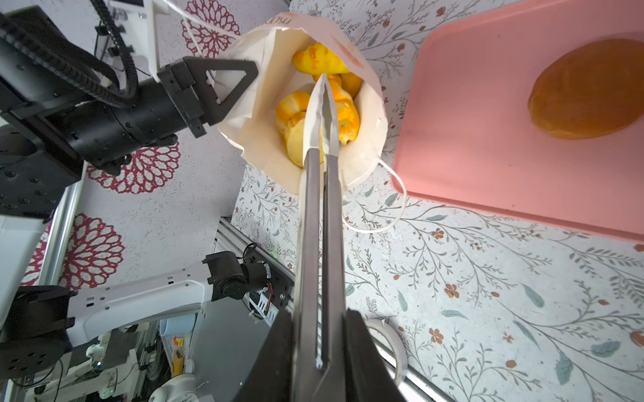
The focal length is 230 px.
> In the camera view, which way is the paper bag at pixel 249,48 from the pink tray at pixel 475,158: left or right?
left
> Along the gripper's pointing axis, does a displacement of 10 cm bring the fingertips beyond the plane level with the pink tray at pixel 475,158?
no
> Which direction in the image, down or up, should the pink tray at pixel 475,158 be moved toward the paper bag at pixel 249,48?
up
